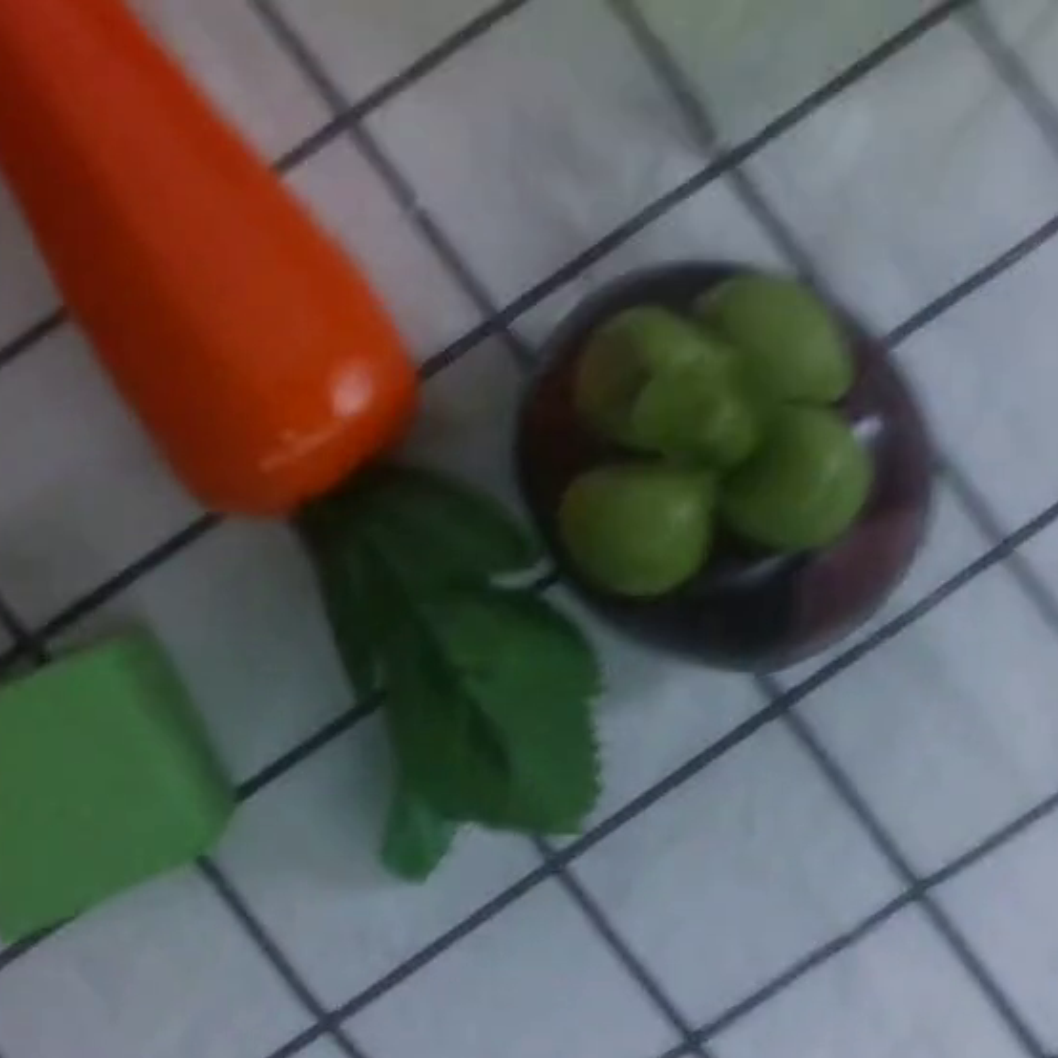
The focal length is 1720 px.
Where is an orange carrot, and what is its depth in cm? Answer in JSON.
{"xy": [222, 302], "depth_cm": 25.3}
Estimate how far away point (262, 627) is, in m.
0.288
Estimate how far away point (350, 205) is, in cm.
28.5
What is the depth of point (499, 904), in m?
0.293
